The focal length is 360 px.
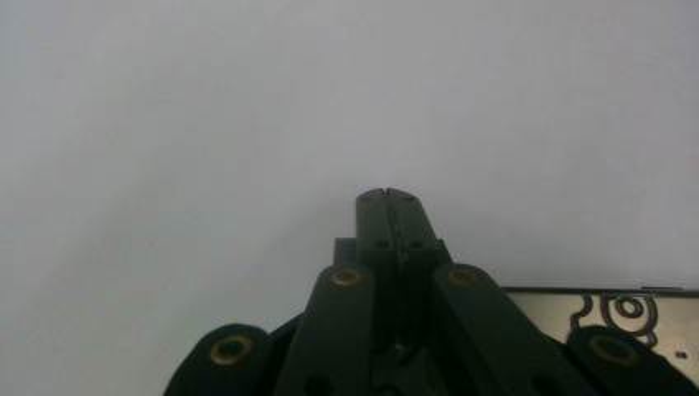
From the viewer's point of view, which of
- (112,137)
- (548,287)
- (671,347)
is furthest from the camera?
(112,137)

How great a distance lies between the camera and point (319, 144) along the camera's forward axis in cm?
12.5

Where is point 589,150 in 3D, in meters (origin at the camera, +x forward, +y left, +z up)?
(0.123, -0.083, 0.016)

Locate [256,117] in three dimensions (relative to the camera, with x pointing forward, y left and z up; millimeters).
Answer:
(128, 34, 29)

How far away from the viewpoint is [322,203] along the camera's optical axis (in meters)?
0.12

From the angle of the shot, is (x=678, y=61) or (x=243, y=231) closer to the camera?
(x=243, y=231)

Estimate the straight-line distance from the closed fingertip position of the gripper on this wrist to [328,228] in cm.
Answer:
1.7

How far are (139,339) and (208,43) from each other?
108 mm

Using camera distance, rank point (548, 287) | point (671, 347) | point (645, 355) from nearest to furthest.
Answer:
point (645, 355) < point (671, 347) < point (548, 287)

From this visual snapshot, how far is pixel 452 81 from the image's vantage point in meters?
0.13

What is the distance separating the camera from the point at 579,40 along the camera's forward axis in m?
0.14

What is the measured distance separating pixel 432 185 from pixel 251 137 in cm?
6.5

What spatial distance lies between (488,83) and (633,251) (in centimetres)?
7.4

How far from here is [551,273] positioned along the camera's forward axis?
0.361 ft

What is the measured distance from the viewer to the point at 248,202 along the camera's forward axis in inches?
4.65

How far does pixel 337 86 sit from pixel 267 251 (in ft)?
0.21

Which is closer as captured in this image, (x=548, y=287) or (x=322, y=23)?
(x=548, y=287)

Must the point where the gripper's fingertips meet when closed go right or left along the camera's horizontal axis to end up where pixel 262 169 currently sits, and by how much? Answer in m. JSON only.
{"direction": "left", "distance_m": 0.039}

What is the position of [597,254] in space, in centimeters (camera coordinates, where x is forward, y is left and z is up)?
(11.2, -7.8, -1.8)

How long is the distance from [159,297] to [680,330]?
0.458 feet

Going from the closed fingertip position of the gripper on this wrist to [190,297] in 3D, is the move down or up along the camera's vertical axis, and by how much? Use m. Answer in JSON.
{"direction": "down", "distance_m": 0.023}

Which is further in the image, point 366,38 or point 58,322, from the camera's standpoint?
point 366,38

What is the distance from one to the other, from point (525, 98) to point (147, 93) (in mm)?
139

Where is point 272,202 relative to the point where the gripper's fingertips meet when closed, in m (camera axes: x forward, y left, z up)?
(0.005, 0.035, 0.006)

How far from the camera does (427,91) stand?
0.13 metres

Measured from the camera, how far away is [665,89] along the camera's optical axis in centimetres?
13.1

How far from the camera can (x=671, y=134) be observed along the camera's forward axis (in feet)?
0.41
